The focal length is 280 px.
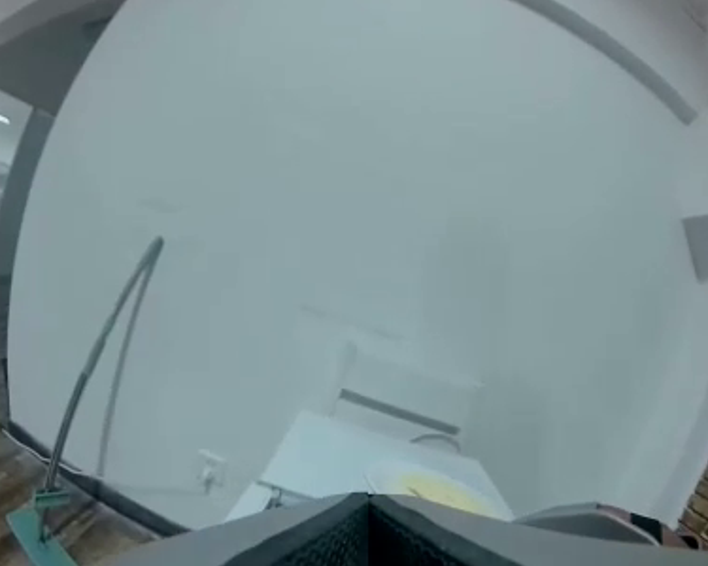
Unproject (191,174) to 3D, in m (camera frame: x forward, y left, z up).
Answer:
(0.677, 0.402, 0.289)

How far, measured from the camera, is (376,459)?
448mm

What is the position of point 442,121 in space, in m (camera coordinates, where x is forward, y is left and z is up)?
(0.679, -0.212, 0.408)

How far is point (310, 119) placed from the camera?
68.1 centimetres

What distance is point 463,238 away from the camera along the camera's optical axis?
0.657 metres

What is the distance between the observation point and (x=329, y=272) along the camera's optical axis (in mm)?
656

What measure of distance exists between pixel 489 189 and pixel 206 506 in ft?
3.860

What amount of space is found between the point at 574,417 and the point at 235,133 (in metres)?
1.180

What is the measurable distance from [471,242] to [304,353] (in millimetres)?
470

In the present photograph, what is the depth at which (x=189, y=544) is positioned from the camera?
5.0 cm

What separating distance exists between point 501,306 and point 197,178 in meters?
0.807

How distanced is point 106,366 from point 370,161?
0.899 meters

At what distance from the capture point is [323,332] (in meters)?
0.645

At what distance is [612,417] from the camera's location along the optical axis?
612mm

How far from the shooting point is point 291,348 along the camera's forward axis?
25.35 inches

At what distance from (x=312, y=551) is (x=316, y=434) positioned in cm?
47.8

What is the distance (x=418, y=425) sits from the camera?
0.595m

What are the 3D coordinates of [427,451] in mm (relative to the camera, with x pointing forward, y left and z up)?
(547, -168, -373)
